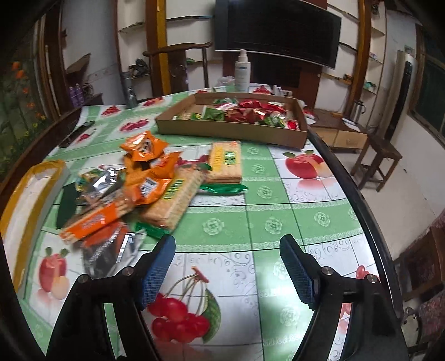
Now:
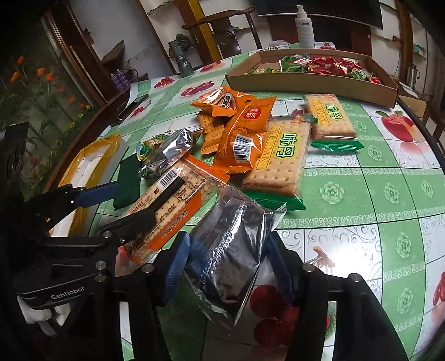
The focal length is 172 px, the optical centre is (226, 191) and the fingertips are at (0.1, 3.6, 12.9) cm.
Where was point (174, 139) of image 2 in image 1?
[104, 175]
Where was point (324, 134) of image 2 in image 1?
[212, 178]
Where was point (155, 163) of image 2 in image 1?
[88, 193]
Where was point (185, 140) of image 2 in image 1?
[111, 177]
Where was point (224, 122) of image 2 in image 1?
[142, 165]
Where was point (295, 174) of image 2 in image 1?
[167, 212]
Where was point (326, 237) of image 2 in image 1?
[202, 259]
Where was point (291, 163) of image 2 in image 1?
[168, 204]
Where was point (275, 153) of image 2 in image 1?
[163, 196]
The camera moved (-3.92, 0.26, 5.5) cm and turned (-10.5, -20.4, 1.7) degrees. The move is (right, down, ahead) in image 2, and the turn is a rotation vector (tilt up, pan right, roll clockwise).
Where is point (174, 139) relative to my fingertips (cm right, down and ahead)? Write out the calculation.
In image 1: (104, 175)
Lens distortion: too large to triangulate
Estimated depth: about 17.7 cm
Right of the camera: about -5.7 cm
Down from the camera: about -5.7 cm
Offset = (right, down, depth) - fingertips = (-5.7, -5.7, 17.7) - (0.1, 3.6, 12.9) = (-5.8, -9.3, 4.8) cm
Between the fingers? no
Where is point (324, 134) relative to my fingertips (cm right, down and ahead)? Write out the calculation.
In image 1: (212, 178)
Lens distortion: too large to triangulate
Estimated depth: about 14.3 cm
Right of the camera: about 9.7 cm
Down from the camera: about -5.7 cm
Offset = (right, down, depth) - fingertips = (9.7, -5.7, 14.3) - (0.1, 3.6, 12.9) = (9.6, -9.3, 1.4) cm
Between the fingers? no
